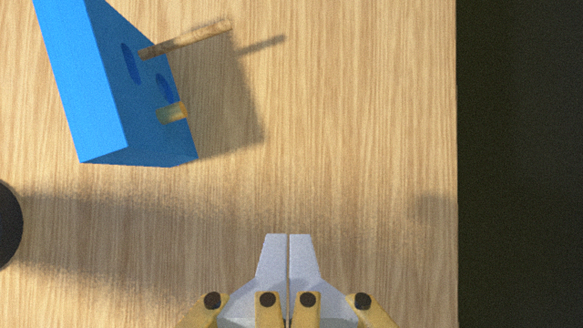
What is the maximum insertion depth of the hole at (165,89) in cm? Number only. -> 0.6
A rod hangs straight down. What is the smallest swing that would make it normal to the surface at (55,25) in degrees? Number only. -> 0
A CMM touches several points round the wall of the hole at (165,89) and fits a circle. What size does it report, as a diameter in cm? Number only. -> 2.5
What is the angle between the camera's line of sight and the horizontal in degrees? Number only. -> 87
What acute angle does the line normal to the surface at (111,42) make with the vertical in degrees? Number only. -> 90
